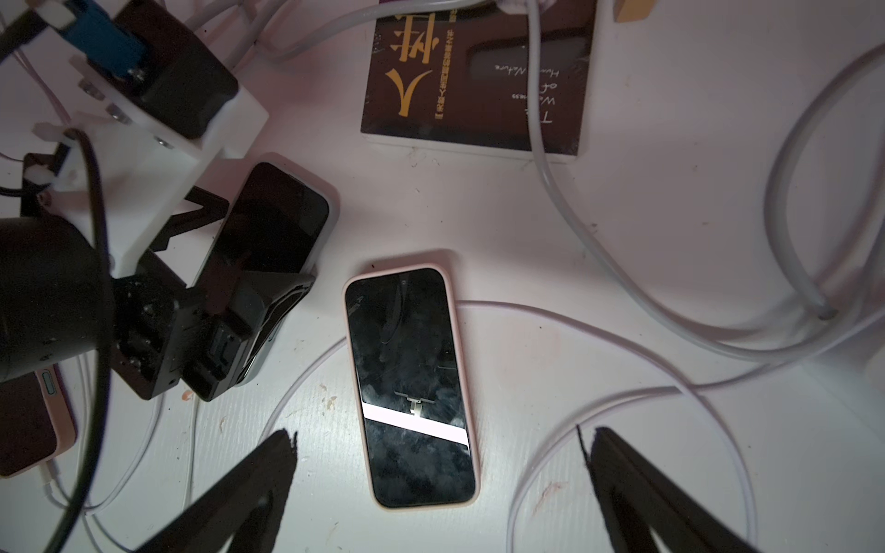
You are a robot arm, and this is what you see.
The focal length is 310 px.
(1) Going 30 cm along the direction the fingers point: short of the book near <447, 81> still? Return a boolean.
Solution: False
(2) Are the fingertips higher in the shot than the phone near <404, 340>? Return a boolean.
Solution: False.
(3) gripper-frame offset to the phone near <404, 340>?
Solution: Left 2.3 cm, then down 4.4 cm, then forward 10.3 cm.
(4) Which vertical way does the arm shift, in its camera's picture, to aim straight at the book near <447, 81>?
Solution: Up.
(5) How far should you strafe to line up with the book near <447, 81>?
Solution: Right 0.5 cm.
